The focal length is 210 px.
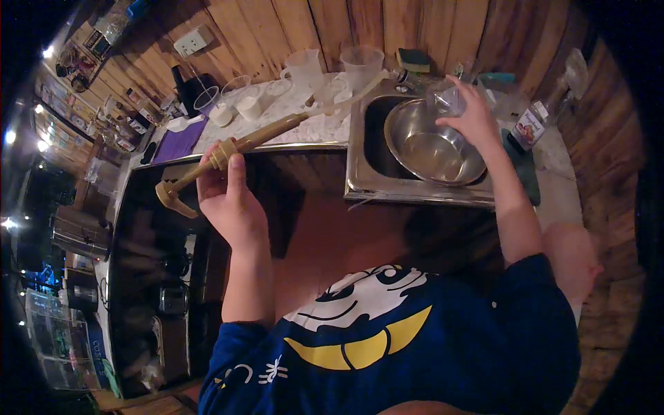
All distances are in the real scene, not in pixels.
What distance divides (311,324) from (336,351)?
0.175 ft

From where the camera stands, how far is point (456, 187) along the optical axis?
0.411 m

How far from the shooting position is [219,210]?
0.216m

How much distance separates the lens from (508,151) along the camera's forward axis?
1.276 ft

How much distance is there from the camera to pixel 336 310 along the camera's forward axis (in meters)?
0.263

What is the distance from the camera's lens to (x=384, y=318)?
9.14 inches

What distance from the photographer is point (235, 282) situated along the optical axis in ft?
0.892

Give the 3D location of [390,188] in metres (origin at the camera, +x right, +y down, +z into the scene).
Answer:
(0.125, -0.062, 0.430)

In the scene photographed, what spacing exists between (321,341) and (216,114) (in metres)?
0.675

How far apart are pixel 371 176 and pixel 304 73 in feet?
1.331

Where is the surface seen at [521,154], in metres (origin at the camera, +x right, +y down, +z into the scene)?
(0.509, -0.168, 0.373)

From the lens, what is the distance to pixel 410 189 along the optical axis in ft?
1.398

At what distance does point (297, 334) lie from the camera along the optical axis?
231 millimetres

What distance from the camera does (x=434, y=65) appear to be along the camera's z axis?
0.454m

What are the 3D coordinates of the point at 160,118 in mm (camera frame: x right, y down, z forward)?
(-817, -482, 695)

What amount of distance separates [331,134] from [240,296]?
418 mm

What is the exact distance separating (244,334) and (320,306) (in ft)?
0.419

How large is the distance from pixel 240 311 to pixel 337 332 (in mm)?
164
